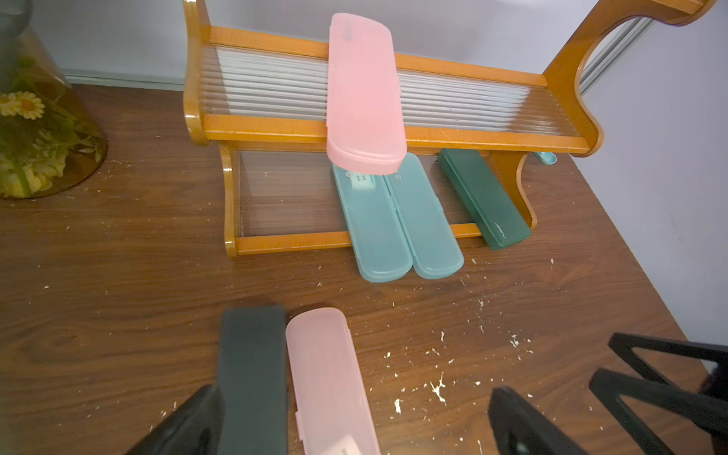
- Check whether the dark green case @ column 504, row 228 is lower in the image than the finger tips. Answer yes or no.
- no
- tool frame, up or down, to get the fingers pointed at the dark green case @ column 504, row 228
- down
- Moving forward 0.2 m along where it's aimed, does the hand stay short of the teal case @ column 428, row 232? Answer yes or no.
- yes
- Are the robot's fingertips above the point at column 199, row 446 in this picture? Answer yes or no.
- yes
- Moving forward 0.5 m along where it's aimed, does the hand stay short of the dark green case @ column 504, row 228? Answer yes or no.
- no
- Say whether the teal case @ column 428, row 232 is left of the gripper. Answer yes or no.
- no
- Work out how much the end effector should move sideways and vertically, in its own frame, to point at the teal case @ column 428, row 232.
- right: 0.095 m / down: 0.067 m
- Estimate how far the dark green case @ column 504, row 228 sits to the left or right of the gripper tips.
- right: 0.225 m
